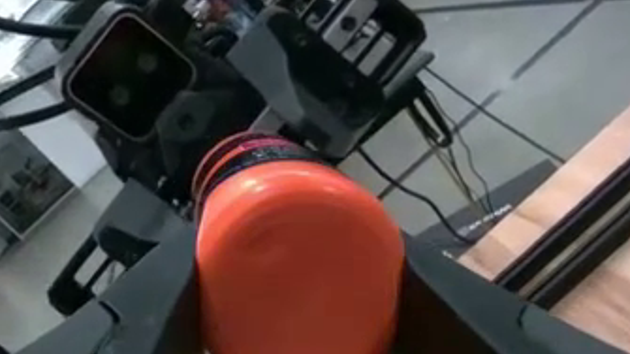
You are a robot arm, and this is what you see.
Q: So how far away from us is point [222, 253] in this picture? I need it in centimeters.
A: 8.5 cm
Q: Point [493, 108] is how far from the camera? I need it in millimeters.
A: 3087 mm
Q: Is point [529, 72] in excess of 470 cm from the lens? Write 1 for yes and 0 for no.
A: 0
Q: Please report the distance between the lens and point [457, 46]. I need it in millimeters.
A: 3988 mm
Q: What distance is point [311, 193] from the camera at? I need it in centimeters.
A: 8.7 cm
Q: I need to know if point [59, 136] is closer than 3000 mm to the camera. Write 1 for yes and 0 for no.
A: 0
